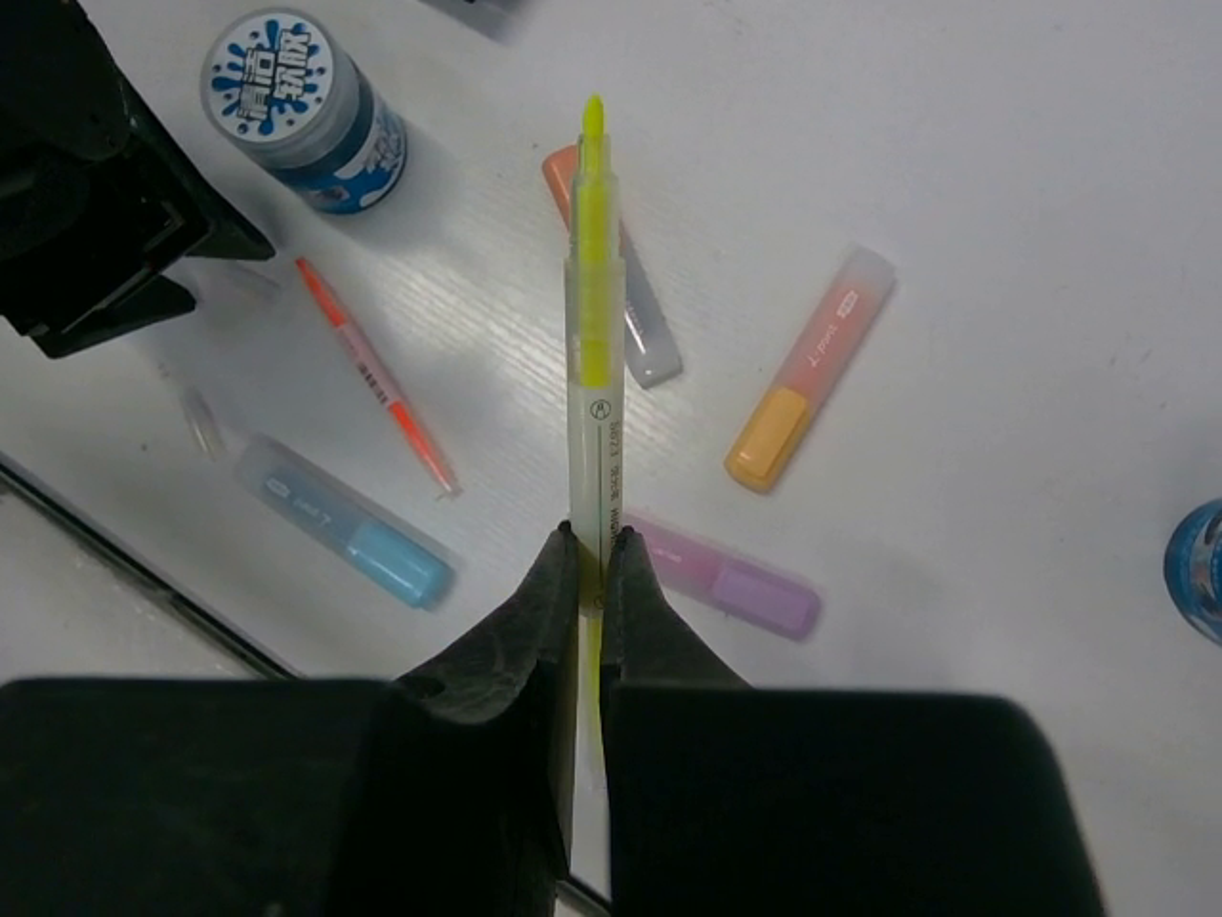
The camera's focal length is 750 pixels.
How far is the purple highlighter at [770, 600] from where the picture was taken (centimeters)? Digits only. 32.4
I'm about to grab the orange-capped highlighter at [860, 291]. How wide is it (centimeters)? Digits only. 2.4
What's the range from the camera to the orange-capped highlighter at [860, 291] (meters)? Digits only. 0.337
